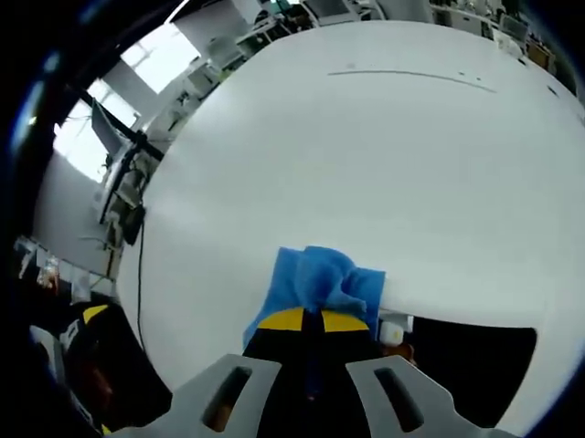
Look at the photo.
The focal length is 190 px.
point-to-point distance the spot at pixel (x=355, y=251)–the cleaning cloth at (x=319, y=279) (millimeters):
49
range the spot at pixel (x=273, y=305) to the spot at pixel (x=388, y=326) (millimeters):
79
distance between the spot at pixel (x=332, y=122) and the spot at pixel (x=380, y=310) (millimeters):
202
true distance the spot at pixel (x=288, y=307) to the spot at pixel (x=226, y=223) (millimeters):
131
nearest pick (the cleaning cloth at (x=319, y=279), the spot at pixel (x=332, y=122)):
cleaning cloth at (x=319, y=279)
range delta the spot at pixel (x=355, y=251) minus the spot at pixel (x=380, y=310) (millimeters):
28
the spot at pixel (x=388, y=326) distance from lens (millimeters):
102
